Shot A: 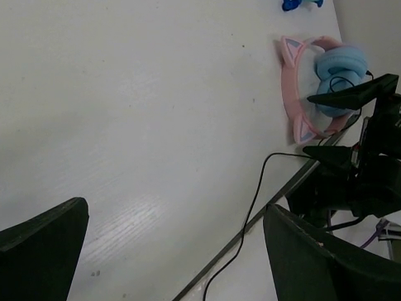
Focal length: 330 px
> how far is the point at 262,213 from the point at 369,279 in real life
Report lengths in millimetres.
roughly 425 mm
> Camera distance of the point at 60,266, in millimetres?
roughly 117 mm
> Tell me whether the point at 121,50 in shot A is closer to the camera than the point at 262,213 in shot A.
yes
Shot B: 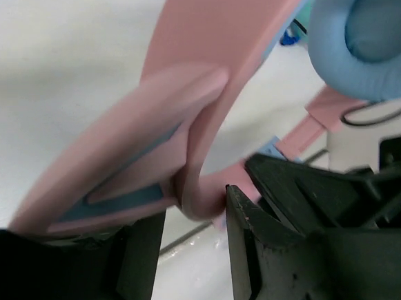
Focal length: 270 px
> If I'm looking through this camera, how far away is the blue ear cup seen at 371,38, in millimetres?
roughly 132 mm
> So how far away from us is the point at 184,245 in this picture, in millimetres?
roughly 393 mm
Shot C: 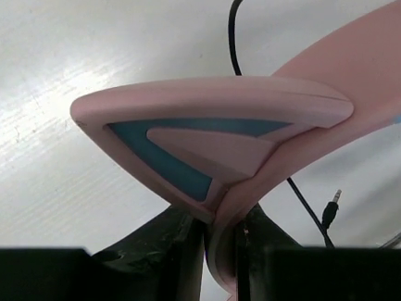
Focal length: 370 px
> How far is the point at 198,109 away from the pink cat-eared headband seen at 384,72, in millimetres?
roughly 38 mm
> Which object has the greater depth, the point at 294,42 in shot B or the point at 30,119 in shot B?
the point at 294,42 in shot B
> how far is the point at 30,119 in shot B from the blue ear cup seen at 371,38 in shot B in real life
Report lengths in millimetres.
roughly 260 mm
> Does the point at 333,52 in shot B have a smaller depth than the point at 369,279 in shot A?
no
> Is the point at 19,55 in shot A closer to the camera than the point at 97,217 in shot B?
no
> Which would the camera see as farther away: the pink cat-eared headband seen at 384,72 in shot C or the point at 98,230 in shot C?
the point at 98,230 in shot C
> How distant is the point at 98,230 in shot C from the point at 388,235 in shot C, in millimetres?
roughly 327 mm
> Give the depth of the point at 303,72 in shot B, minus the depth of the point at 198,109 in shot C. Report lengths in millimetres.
483 mm
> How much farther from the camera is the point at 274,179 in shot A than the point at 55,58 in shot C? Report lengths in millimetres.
197 mm
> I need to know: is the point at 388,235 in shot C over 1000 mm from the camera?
no
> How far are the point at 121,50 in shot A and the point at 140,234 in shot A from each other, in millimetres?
roughly 187 mm
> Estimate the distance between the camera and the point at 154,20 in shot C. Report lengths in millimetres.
roughly 319 mm
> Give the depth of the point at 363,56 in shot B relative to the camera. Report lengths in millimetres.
roughly 138 mm
